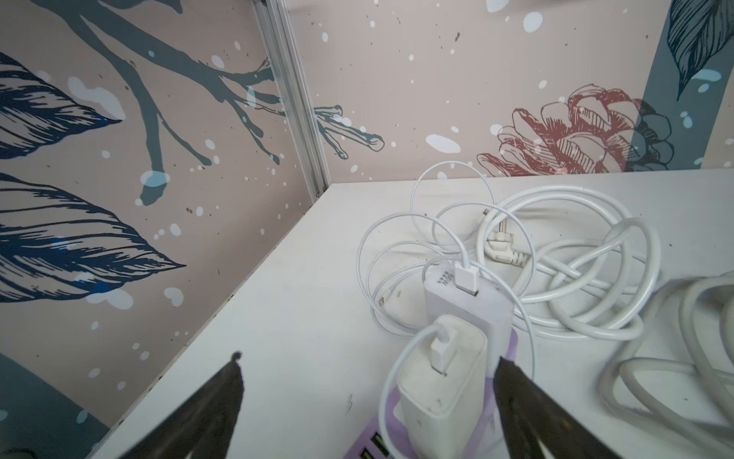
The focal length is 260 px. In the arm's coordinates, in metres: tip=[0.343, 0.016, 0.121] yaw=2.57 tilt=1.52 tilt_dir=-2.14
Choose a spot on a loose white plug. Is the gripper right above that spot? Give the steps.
Loose white plug: at (501, 247)
Where the gripper would land: below the image
Offset right in the image ≈ 0.136 m
Offset up in the image ≈ 0.169 m
Image right, in the arm's axes = (cos(yaw), sin(yaw)) = (cos(2.57), sin(2.57)) = (-0.841, 0.541)
Image up, in the arm's axes = (-sin(yaw), cos(yaw)) = (-0.541, -0.841)
Move = offset right · image right + offset up · image up = 0.136 · (-0.841, 0.541) + 0.169 · (-0.541, -0.841) = (-0.206, -0.069) m
Target = tip + move = (0.343, 0.016) + (-0.206, -0.069) = (0.137, -0.053) m
Distance to move = √((-0.206)² + (-0.069)²) = 0.217 m
Lined up (within 0.02 m)? 0.217 ≥ 0.02, so no
